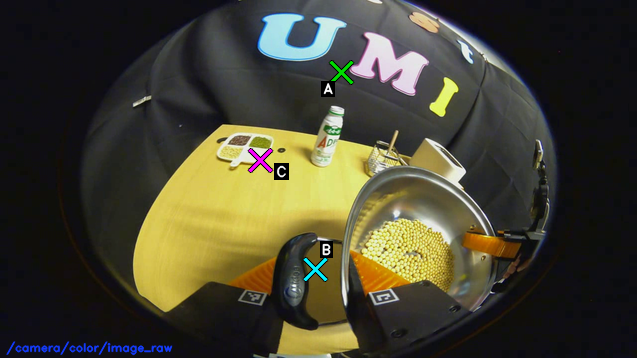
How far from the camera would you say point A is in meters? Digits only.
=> 0.494
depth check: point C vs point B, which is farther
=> point C
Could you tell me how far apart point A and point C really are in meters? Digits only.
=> 0.512
